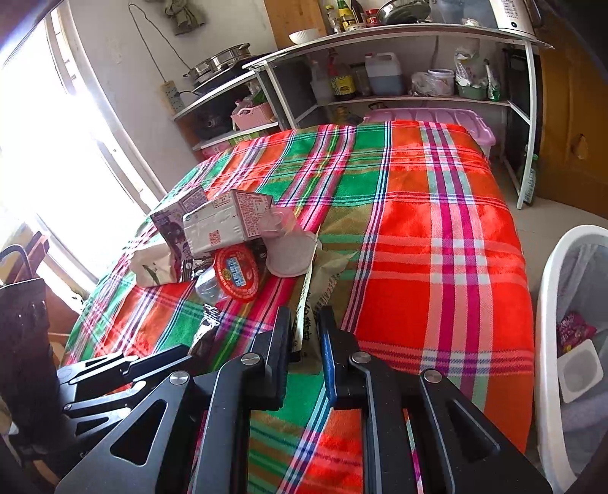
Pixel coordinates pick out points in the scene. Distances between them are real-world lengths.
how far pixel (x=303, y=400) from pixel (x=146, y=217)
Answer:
467 mm
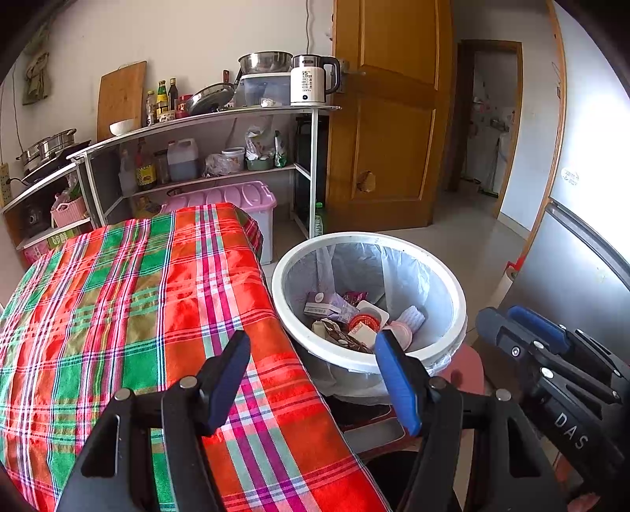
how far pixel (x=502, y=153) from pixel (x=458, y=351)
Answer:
3430 mm
